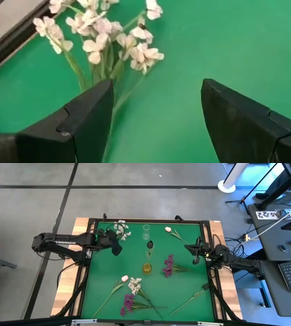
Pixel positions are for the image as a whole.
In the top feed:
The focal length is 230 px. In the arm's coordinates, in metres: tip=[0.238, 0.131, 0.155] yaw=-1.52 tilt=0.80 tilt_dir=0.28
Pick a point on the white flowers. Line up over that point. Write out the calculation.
White flowers: pixel (103, 32)
Going straight down, the gripper lands at: (174, 127)
Offset right in the picture ≈ -0.077 m
Offset up in the picture ≈ 0.114 m
Picture right, in the arm's axes = (cos(yaw), sin(yaw)) = (cos(-1.52), sin(-1.52)) = (0.051, -0.999)
Picture up, in the arm's axes = (-sin(yaw), cos(yaw)) = (0.999, 0.051)
Move = offset right × picture right + offset up × picture up = -0.077 × (0.051, -0.999) + 0.114 × (0.999, 0.051) = (0.110, 0.083) m
Goal = tip + move = (0.238, 0.131) + (0.110, 0.083) = (0.348, 0.214) m
Length of the move = √(0.110² + 0.083²) = 0.138 m
Lined up before the move (within 0.02 m)? 0.138 ≥ 0.02, so no
